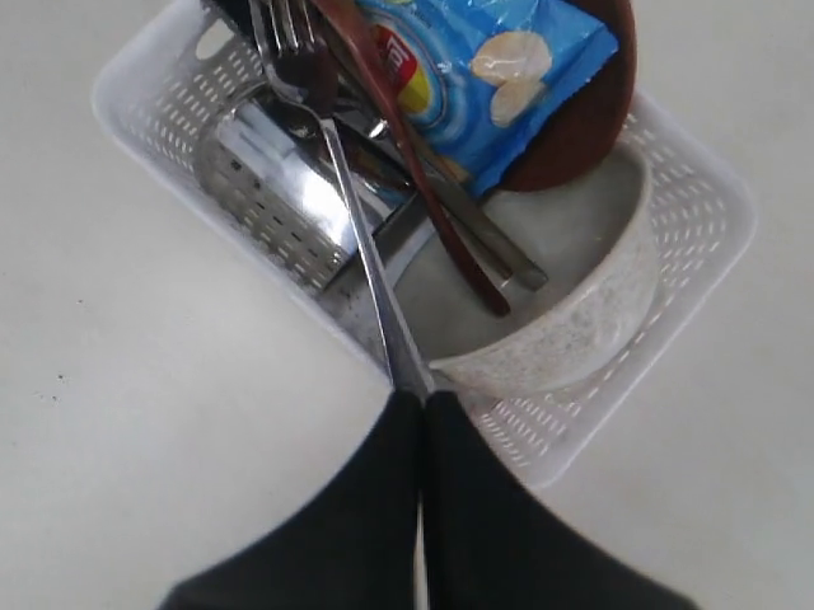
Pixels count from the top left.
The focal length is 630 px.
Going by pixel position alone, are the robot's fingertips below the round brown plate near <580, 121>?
Yes

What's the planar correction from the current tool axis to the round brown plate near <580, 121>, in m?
Right: 0.066 metres; up: 0.047 metres

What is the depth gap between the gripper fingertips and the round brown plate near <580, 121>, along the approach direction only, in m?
0.143 metres

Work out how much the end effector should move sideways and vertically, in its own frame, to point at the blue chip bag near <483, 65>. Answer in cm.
Right: 2.7 centimetres; up: 6.7 centimetres

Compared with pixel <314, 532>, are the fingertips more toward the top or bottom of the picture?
Top

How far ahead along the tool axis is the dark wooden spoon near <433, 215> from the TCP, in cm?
15.5 centimetres

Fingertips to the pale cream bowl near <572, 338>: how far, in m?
0.110 metres

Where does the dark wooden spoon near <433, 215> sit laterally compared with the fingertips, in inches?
Right: 0.5 inches

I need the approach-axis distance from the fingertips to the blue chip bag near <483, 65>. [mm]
126 millimetres

